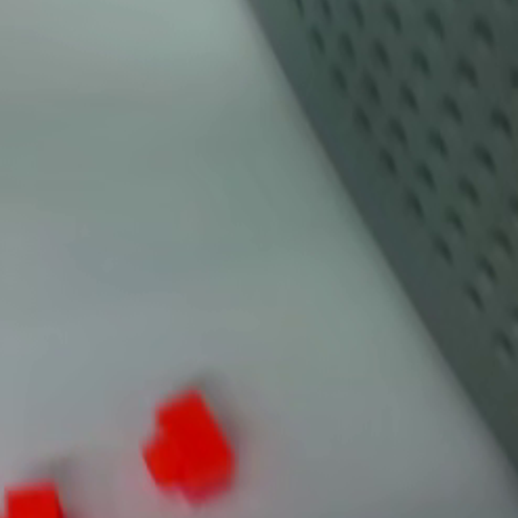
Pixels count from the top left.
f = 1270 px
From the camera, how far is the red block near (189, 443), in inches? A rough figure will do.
About 10 in.

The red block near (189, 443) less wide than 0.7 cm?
No.

